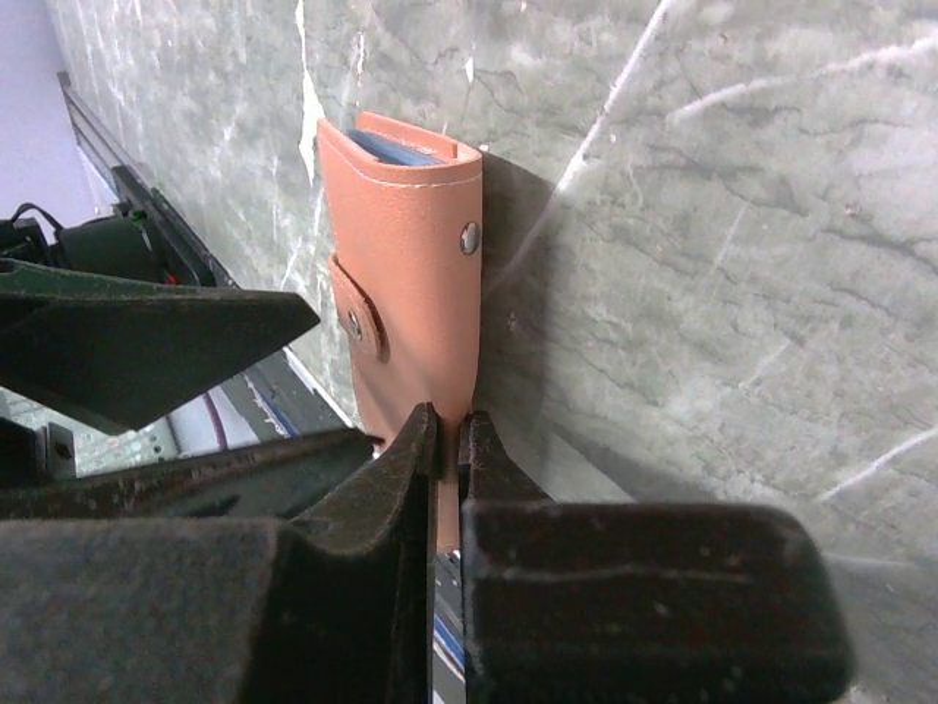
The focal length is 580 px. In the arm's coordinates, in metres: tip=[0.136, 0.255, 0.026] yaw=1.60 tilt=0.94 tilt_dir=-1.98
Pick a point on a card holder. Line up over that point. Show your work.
Card holder: at (411, 264)
Where the gripper would land: (516, 390)
Offset right in the picture: about -0.008 m
Offset up in the picture: about 0.041 m
Picture right, in the arm's axes = (cos(yaw), sin(yaw)) = (cos(1.60), sin(1.60)) = (-0.029, 1.000)
Picture up, in the arm's axes = (-sin(yaw), cos(yaw)) = (-1.000, -0.029)
Move = offset right * picture right + offset up * picture up = -0.008 * (-0.029, 1.000) + 0.041 * (-1.000, -0.029) = (-0.041, -0.009) m
Target = tip + move = (0.136, 0.255) + (-0.041, -0.009) = (0.095, 0.246) m
Distance to move = sqrt((-0.041)^2 + (-0.009)^2) = 0.042 m
Lined up before moving (within 0.02 m)? 0.042 >= 0.02, so no
